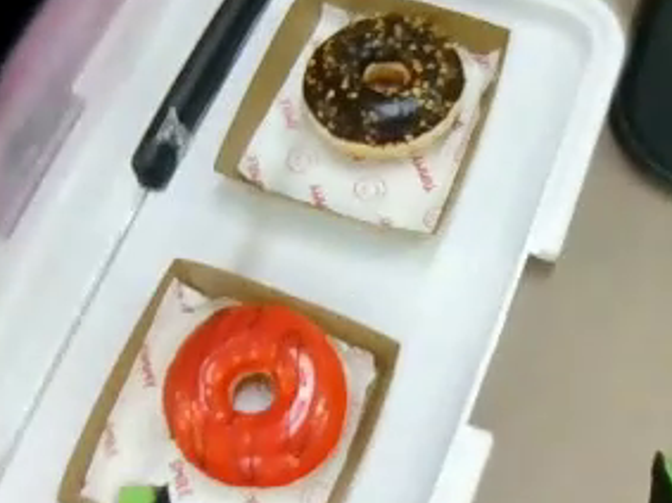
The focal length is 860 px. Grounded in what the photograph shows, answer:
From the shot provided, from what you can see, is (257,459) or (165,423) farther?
(165,423)

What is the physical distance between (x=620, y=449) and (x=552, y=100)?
0.208m

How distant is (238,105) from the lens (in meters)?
0.481

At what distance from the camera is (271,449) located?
1.324ft

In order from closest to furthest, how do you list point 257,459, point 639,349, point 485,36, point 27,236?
1. point 27,236
2. point 257,459
3. point 639,349
4. point 485,36

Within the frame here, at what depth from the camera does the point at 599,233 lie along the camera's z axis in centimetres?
47.0

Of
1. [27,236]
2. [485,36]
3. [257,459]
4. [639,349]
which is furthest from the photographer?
[485,36]

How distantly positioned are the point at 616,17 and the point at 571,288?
0.191 metres

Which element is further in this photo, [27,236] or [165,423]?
[165,423]

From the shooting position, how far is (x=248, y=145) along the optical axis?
1.623 ft

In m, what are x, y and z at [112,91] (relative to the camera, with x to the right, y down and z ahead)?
(-0.079, -0.056, 0.292)

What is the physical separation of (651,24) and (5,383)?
441mm

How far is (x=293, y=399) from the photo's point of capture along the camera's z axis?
40.9 centimetres

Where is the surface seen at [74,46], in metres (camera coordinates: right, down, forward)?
(-0.103, -0.081, 0.323)

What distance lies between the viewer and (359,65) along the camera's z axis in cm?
48.5

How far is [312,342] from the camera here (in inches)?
16.56

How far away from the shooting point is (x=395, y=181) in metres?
0.485

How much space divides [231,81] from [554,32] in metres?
0.203

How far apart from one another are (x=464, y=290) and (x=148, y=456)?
190 millimetres

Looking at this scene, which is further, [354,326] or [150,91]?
[354,326]

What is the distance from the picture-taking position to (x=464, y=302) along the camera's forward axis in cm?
45.6

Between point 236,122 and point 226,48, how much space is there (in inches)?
7.21

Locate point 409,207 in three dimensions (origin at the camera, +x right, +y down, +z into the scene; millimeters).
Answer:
(41, -24, 478)
